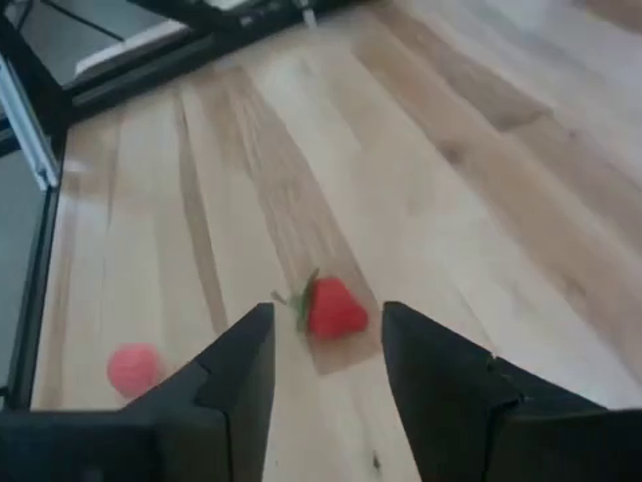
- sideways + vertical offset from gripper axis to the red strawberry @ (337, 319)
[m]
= right by 0.016; down by 0.064
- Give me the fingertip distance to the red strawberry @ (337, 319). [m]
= 0.127
